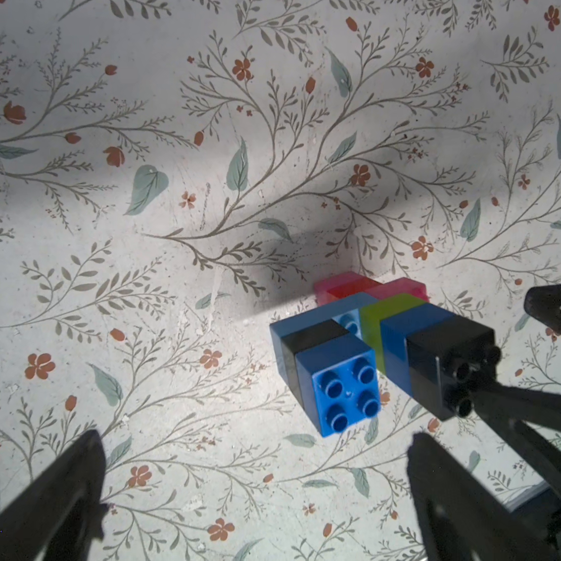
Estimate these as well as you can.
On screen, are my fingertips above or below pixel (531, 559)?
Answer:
The fingertips appear above pixel (531, 559) in the picture.
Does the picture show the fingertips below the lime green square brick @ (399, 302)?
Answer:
Yes.
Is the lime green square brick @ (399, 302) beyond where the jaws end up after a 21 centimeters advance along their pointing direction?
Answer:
No.
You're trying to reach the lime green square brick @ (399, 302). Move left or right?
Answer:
Easy: right.
